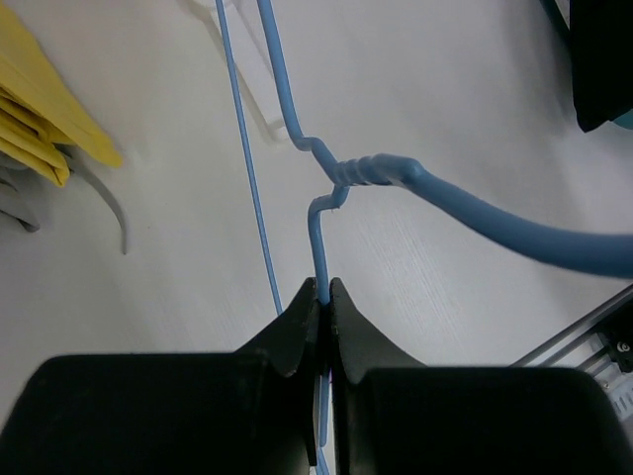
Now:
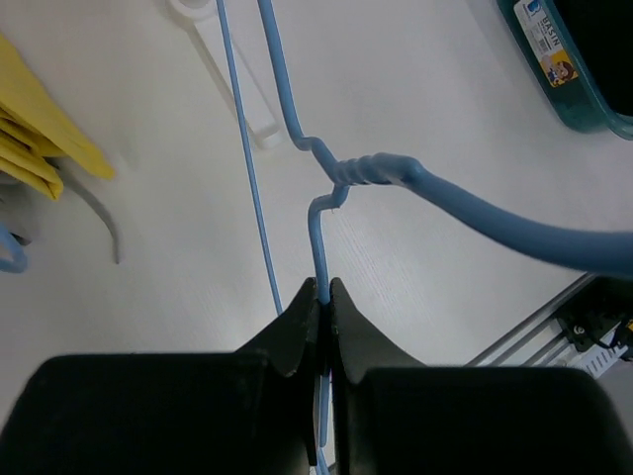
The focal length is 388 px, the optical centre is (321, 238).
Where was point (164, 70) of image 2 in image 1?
[179, 60]
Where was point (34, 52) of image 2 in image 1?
[53, 42]
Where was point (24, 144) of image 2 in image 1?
[31, 129]
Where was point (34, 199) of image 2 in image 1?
[44, 185]
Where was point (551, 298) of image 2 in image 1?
[590, 311]
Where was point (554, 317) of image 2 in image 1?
[594, 331]
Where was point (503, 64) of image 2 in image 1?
[539, 56]
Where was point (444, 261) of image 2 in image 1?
[468, 265]
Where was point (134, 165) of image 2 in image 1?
[145, 155]
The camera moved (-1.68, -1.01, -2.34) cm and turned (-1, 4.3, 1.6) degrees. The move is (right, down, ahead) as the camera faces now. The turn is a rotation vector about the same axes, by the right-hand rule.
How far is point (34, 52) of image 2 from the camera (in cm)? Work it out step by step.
Match in image 1: (53, 42)
Lens distortion: small
Corrected for the turn = (53, 42) rotated by (1, -4.3, -1.6) degrees = (-1, 30)
Parallax in x = -1 - 34 = -35 px
Pixels from centre = -1 - 321 = -322 px
Depth = (focal length · move right - pixels from centre · move ahead) / parallax = (388 · (-1.68) - (-322) · (-2.34)) / (-35) = (-651.84 - 753.48) / (-35) = -1405.32 / (-35) = 40.2 cm
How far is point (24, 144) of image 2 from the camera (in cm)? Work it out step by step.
Match in image 1: (31, 129)
Lens distortion: small
Corrected for the turn = (31, 129) rotated by (1, -4.3, -1.6) degrees = (-22, 124)
Parallax in x = -22 - 24 = -46 px
Pixels from centre = -22 - 321 = -343 px
Depth = (focal length · move right - pixels from centre · move ahead) / parallax = (388 · (-1.68) - (-343) · (-2.34)) / (-46) = (-651.84 - 802.62) / (-46) = -1454.46 / (-46) = 31.6 cm
